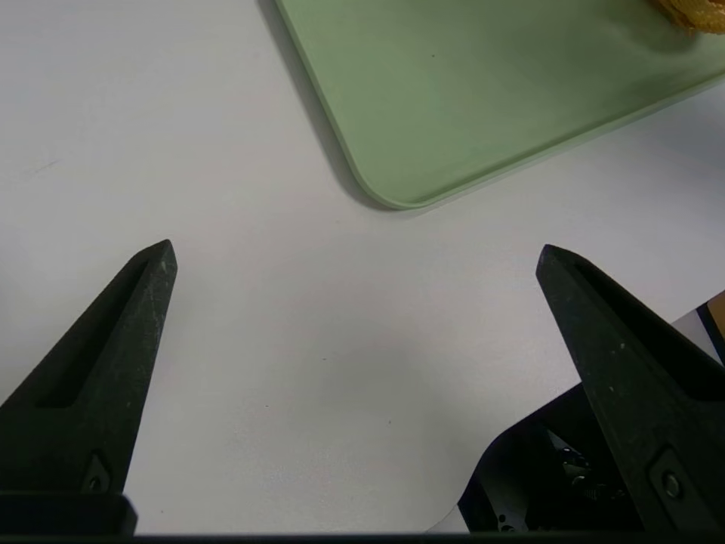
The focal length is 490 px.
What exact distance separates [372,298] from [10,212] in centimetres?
19.1

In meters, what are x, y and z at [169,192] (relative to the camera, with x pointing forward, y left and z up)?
(0.249, 0.102, 0.042)

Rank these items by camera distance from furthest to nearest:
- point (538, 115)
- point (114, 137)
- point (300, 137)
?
point (538, 115)
point (300, 137)
point (114, 137)

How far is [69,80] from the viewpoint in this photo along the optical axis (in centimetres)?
23.8

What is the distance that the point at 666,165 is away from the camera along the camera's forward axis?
37.5cm

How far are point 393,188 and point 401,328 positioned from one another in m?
0.082

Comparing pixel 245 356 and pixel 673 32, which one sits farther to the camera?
pixel 673 32

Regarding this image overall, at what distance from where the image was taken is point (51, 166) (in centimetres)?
23.0

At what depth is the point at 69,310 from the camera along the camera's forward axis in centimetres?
22.4

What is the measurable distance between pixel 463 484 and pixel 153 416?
176 mm

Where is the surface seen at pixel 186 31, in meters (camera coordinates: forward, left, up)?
(0.264, 0.098, 0.135)

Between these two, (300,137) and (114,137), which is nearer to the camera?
(114,137)

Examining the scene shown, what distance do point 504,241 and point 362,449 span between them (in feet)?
0.509

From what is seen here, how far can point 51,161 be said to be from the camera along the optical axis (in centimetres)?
23.0

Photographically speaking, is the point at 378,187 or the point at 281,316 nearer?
the point at 281,316

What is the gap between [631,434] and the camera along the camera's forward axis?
9.4 centimetres

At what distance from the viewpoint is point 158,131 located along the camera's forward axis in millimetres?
251

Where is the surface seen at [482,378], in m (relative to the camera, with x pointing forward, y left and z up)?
(0.298, -0.071, -0.063)

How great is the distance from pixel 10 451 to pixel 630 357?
102 mm

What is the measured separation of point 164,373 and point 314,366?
3.07 inches

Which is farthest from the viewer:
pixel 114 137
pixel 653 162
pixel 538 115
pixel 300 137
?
pixel 653 162

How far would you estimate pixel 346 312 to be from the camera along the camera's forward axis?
0.898 feet

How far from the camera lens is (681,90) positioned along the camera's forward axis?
0.388 metres
